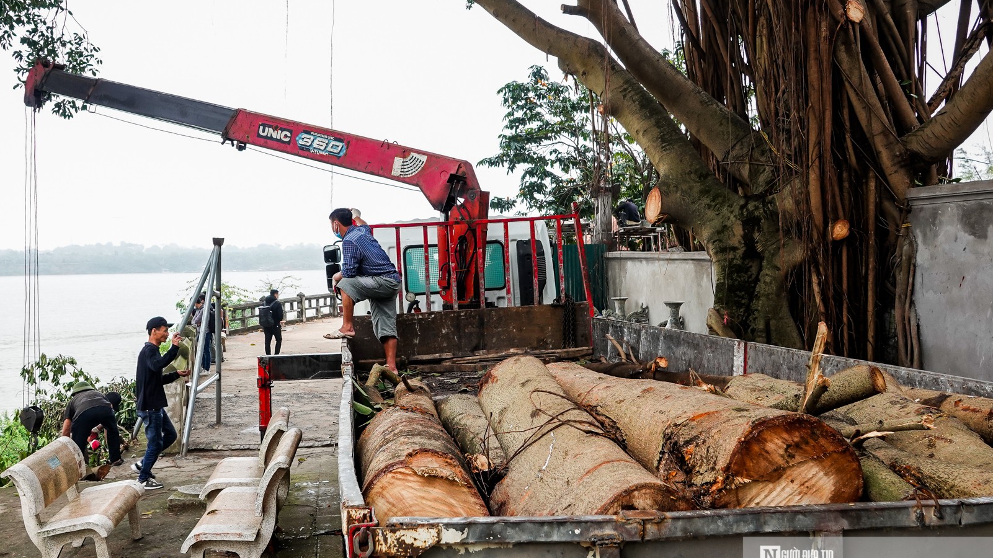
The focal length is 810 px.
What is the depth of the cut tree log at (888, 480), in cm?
246.9
